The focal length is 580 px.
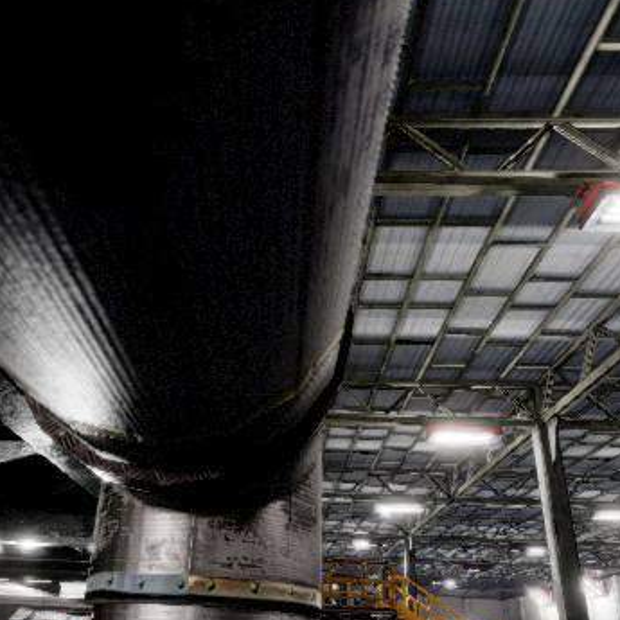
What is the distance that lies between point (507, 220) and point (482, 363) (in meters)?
4.96

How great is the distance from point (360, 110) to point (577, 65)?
7844 millimetres

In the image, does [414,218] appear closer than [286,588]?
No

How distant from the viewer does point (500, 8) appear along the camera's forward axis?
22.3ft

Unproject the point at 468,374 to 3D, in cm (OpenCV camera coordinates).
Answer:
(371, 165, 1411)

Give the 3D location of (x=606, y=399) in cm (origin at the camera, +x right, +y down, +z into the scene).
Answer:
(748, 243, 1532)

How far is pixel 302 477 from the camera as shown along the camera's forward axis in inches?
45.1

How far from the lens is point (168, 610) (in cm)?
92

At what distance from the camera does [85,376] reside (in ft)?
1.67

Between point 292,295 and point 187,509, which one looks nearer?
point 292,295

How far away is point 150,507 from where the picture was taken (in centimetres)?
101

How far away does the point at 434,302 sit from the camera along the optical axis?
11.4m

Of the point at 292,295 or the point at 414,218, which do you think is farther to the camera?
the point at 414,218

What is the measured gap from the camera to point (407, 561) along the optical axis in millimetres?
25874

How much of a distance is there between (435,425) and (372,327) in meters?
3.10

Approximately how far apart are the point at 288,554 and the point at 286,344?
0.62 m

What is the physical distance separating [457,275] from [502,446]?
391 inches

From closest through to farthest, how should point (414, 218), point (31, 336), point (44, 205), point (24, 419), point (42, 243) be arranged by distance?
point (44, 205) < point (42, 243) < point (31, 336) < point (24, 419) < point (414, 218)

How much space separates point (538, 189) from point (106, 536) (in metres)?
7.14

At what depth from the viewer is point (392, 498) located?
65.9ft

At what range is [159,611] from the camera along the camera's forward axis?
920 mm

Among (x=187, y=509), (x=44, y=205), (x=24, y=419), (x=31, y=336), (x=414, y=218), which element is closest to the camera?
(x=44, y=205)

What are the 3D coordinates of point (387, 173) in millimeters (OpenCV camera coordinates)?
(858, -1520, 7245)
